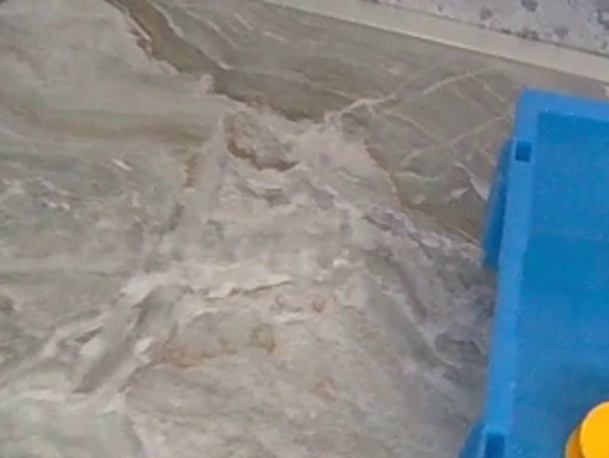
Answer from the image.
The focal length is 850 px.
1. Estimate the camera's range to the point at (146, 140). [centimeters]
52.5cm.
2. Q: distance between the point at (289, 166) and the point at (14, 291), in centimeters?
16.2cm.
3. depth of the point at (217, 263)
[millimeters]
484mm.
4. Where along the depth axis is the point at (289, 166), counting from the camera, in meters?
0.512m.
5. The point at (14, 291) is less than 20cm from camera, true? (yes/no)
No.
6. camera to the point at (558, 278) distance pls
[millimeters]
463mm.
